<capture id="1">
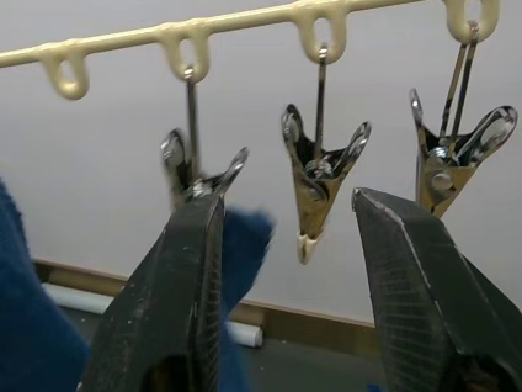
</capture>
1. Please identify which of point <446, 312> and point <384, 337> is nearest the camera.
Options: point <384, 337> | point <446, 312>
point <446, 312>
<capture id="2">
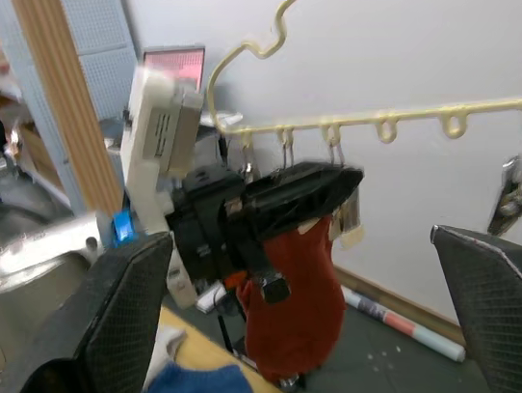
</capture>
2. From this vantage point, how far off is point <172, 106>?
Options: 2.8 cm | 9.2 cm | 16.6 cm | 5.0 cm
16.6 cm
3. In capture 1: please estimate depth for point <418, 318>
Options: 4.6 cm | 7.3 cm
7.3 cm
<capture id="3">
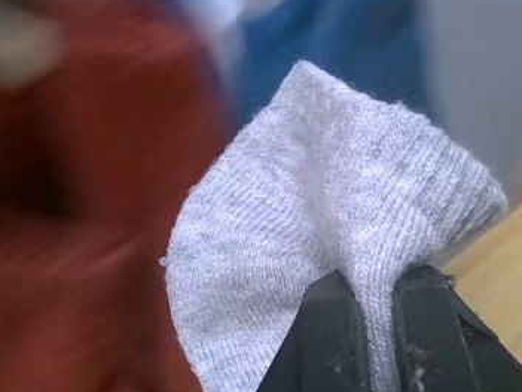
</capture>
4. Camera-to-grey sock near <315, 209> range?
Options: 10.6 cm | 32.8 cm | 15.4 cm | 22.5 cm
10.6 cm
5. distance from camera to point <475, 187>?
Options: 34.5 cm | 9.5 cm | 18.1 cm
9.5 cm
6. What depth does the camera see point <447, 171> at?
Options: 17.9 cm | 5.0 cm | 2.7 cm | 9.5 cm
9.5 cm
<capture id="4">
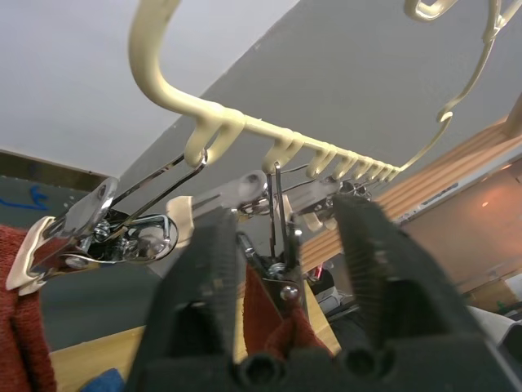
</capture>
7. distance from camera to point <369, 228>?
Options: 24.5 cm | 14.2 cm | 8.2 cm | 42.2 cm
8.2 cm
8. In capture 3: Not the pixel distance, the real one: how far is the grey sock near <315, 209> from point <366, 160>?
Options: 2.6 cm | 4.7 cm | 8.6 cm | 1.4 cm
1.4 cm
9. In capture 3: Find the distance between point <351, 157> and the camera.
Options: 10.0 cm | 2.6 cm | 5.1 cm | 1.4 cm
10.0 cm
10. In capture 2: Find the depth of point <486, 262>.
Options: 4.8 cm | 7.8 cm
7.8 cm
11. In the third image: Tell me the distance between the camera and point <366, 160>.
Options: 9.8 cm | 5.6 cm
9.8 cm
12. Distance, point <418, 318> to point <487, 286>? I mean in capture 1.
1.2 cm
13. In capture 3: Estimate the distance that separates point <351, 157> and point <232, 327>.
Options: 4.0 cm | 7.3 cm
4.0 cm
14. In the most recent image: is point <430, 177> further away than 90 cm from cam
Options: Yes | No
No
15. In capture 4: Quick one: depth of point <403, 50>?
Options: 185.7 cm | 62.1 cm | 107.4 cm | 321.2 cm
62.1 cm
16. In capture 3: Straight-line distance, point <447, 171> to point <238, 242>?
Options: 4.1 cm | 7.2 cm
4.1 cm
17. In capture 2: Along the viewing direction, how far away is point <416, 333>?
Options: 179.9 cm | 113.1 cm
113.1 cm
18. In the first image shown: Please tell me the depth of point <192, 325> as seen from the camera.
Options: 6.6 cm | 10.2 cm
6.6 cm
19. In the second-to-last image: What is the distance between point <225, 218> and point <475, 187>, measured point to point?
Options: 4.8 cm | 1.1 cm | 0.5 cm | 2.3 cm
4.8 cm
